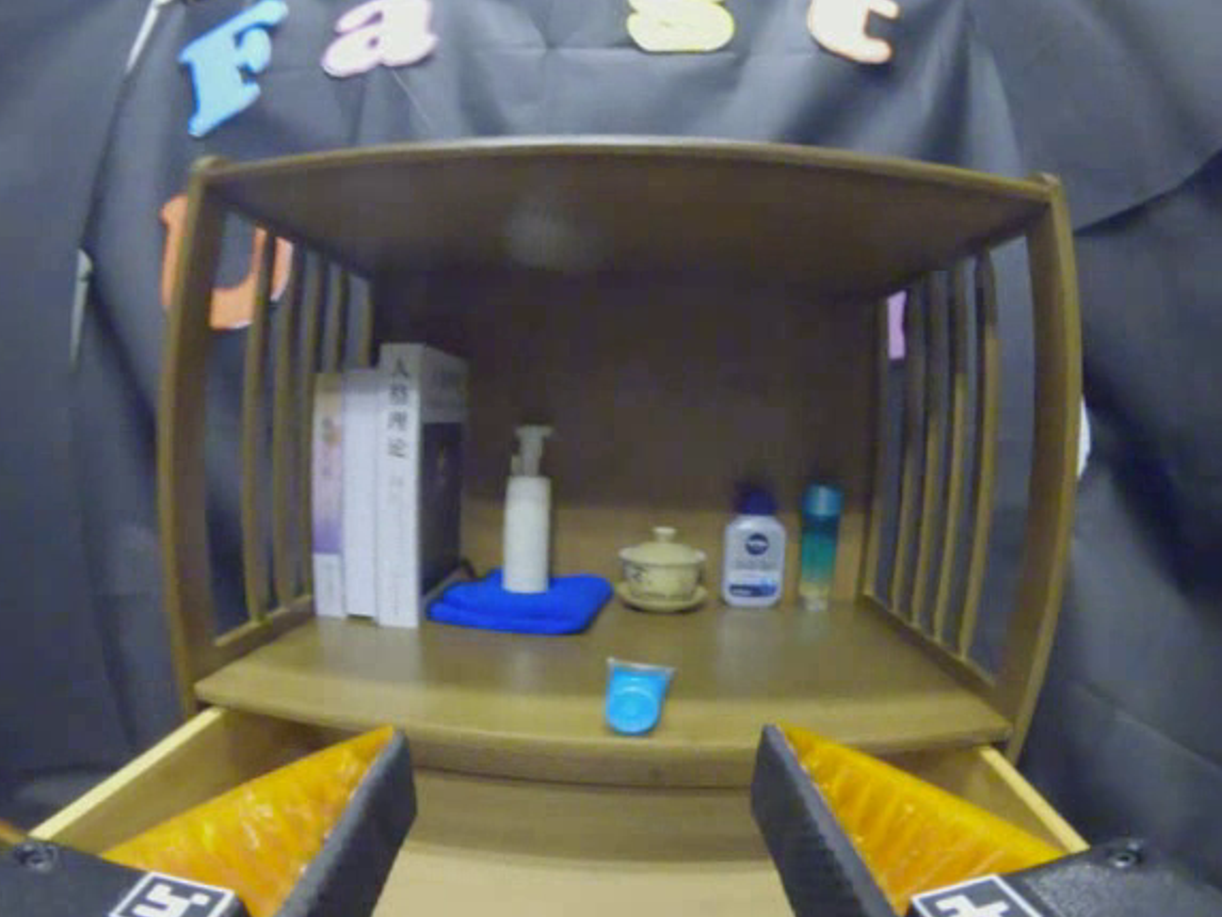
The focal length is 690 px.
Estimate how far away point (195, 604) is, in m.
0.375
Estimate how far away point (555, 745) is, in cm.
36.1
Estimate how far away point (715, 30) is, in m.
1.013
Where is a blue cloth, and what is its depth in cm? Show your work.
Pixel: (555, 610)
Edges: (434, 601), (602, 605)
Span in the image = √((602 - 434)² + (605 - 601)²) = 168 px
True span ≈ 15.0 cm
Depth = focal length × true span / span in the image = 690 × 15.0 / 168 = 61.6 cm
